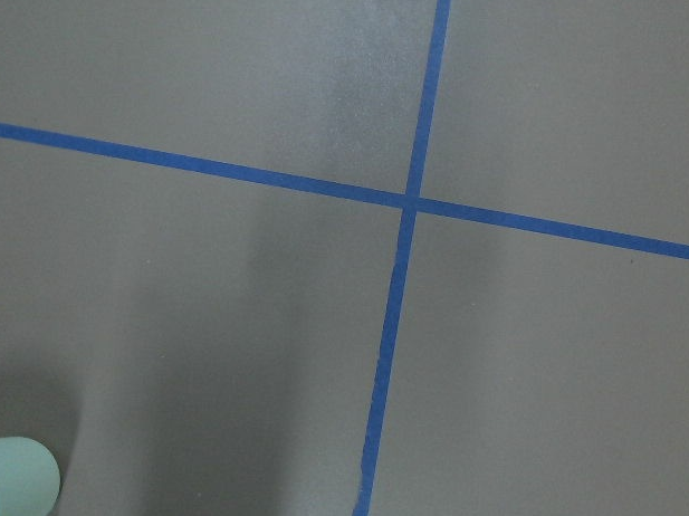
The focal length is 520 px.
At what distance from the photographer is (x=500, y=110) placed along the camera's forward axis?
38.0 centimetres

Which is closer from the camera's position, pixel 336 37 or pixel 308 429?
pixel 308 429

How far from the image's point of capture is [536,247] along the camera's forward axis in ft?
1.207

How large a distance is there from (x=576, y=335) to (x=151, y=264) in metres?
0.300

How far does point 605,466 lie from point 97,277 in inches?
14.55

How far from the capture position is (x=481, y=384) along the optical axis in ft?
1.160

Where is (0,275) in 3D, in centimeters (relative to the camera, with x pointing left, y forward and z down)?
(23.3, 34.8, 1.2)

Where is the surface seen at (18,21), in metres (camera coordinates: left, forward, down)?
(0.237, 0.372, -0.172)

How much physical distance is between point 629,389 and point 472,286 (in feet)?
0.425

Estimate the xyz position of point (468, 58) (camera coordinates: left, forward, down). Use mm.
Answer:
(-93, 384, -149)

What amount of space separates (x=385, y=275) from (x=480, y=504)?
0.542 feet

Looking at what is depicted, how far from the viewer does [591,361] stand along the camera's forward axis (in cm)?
35.9

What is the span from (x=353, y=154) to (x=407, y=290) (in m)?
0.105

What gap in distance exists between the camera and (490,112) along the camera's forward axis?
1.245 ft

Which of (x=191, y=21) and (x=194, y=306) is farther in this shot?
(x=191, y=21)

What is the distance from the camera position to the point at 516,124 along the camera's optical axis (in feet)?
1.244

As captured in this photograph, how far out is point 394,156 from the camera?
37.2 cm

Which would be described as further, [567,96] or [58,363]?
[567,96]

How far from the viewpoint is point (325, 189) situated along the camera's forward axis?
366mm

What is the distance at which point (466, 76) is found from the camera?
38.2 centimetres

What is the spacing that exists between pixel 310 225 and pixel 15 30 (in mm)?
258
